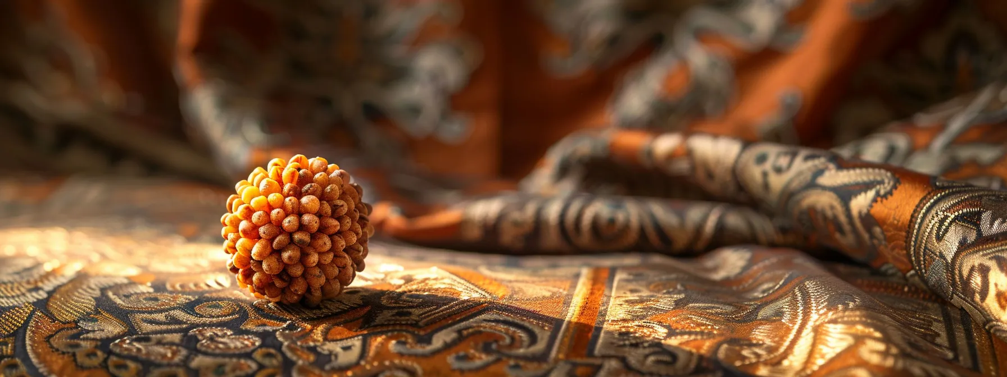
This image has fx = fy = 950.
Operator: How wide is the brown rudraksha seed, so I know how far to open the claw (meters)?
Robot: The estimated width of the brown rudraksha seed is 0.022m.
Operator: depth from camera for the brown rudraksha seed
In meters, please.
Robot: From the viewpoint of this photo, the brown rudraksha seed is 0.135m away.
